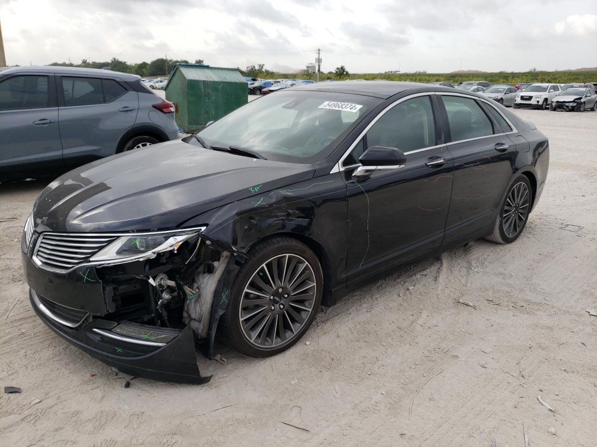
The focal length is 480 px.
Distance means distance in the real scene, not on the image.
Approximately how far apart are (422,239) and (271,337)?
1.58 m

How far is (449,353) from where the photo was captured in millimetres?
3188

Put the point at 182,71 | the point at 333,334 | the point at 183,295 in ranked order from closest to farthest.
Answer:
the point at 183,295
the point at 333,334
the point at 182,71

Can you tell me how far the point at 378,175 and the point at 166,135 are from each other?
4.69 m

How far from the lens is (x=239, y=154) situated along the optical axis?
3.46 meters

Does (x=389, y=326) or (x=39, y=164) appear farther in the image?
(x=39, y=164)

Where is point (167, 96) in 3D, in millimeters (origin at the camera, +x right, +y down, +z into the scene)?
(-3472, -3361, 12695)

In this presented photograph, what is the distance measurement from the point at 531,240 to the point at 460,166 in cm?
193

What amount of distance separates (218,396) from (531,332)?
2279mm

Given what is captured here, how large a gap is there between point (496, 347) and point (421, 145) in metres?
1.61

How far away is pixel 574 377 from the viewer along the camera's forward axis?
9.70 ft

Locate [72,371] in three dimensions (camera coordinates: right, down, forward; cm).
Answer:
(-135, 89, 286)

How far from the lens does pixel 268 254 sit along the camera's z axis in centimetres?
281

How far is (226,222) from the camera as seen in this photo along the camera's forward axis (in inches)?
104

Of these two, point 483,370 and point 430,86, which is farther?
point 430,86

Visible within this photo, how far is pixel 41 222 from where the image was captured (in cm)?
282

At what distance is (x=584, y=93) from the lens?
2575 centimetres

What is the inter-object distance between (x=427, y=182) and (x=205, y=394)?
7.43ft

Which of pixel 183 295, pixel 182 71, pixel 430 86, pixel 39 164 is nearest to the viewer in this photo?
pixel 183 295

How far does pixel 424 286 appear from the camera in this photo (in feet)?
13.6

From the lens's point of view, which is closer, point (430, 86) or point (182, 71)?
point (430, 86)

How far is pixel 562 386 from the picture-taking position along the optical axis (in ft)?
9.41

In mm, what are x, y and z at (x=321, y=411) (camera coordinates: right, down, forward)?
(126, 1025, 2615)
